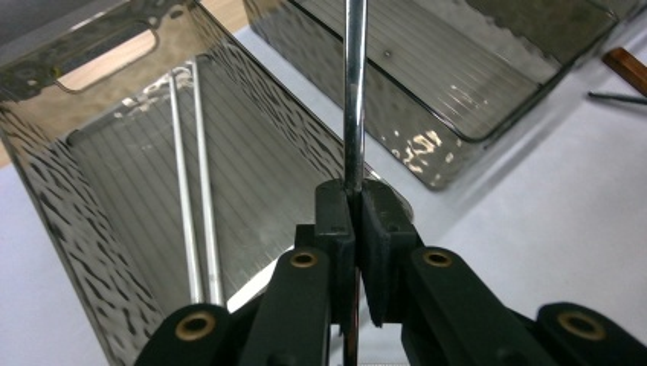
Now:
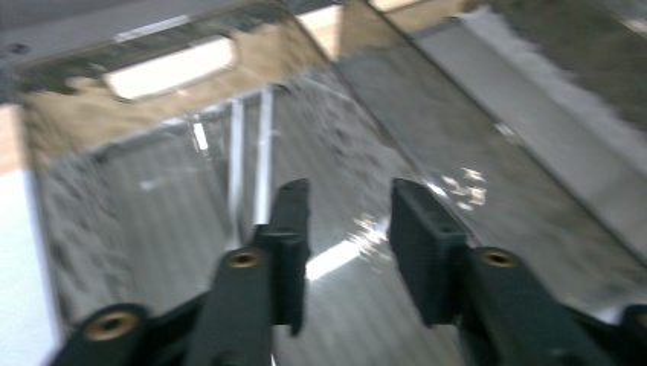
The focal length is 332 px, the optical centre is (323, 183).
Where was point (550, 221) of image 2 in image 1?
[405, 114]
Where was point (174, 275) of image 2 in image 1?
[145, 217]
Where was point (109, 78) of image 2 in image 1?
[56, 76]
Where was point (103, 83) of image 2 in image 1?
[53, 81]
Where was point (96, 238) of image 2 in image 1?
[76, 196]
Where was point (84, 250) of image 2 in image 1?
[66, 201]
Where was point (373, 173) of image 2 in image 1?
[277, 107]
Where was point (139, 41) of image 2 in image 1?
[71, 40]
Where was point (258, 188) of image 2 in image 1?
[199, 141]
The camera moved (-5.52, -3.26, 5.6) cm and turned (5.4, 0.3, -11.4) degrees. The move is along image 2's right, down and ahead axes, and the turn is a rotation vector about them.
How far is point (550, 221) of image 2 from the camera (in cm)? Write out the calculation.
Match in image 1: (405, 114)
Lens distortion: small
Corrected for the turn = (405, 114) rotated by (-5.4, -0.3, 11.4) degrees = (411, 163)
Parallax in x = 411 - 550 = -139 px
Pixels from centre = 411 - 323 = 88 px
Depth = (focal length · move right - pixels from centre · move ahead) / parallax = (332 · (-5.52) - 88 · 5.6) / (-139) = (-1832.64 - 492.8) / (-139) = -2325.44 / (-139) = 16.7 cm
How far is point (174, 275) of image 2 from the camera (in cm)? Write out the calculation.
Match in image 1: (145, 217)
Lens distortion: small
Corrected for the turn = (145, 217) rotated by (-5.4, -0.3, 11.4) degrees = (135, 212)
Parallax in y = 212 - 275 = -63 px
Pixels from centre = 212 - 183 = 29 px
Depth = (focal length · move down - pixels from centre · move ahead) / parallax = (332 · (-3.26) - 29 · 5.6) / (-63) = (-1082.32 - 162.4) / (-63) = -1244.72 / (-63) = 19.8 cm
